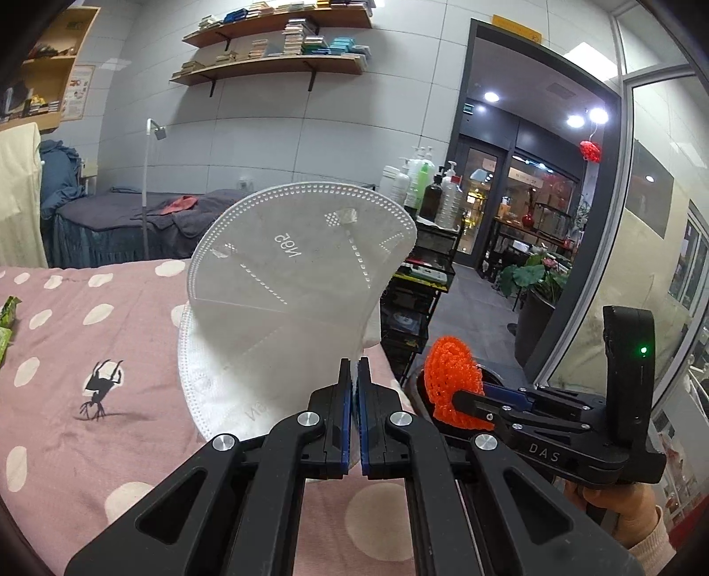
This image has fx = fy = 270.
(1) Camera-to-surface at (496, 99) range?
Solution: From the viewpoint of this photo, the surface at (496, 99) is 9.8 feet away.
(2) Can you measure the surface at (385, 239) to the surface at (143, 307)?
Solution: The surface at (385, 239) and the surface at (143, 307) are 1.4 feet apart.
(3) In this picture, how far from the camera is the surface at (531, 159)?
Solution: The estimated depth of the surface at (531, 159) from the camera is 10.9 feet.
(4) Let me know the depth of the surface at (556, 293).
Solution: The image puts the surface at (556, 293) at a depth of 5.7 feet.
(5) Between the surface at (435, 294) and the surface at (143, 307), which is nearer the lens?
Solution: Depth-wise, of the surface at (143, 307) and the surface at (435, 294), the nearer is the surface at (143, 307).
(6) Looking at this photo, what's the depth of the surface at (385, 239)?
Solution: The camera depth at the surface at (385, 239) is 0.4 feet.
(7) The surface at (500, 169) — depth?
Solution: The z-distance from the camera to the surface at (500, 169) is 11.7 feet.
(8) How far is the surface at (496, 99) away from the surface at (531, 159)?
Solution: The 3D distance between the surface at (496, 99) and the surface at (531, 159) comes to 3.7 feet.
